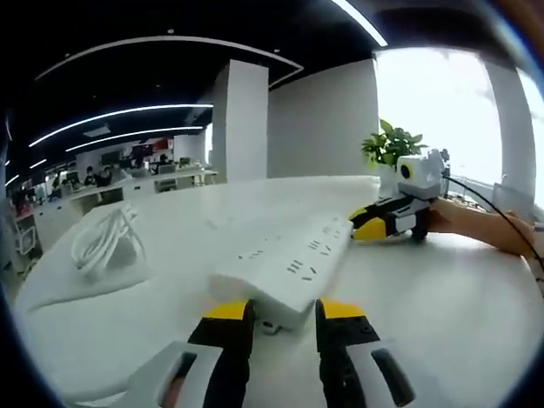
For the spot at pixel (250, 163) versus the spot at pixel (171, 111), the deeper object is the spot at pixel (171, 111).
From the lens, the spot at pixel (294, 65) is about 2.41 m away.
The spot at pixel (231, 218) has a depth from the camera of 0.34 m.
The z-distance from the camera to the spot at pixel (157, 149) is 4.08 m.
Seen from the camera, the spot at pixel (282, 269) lies at a depth of 0.12 m.
From the lens, the spot at pixel (220, 76) is about 2.32 m away.
A straight line from the spot at pixel (231, 218) to the spot at pixel (250, 163) would be 2.36 m long.
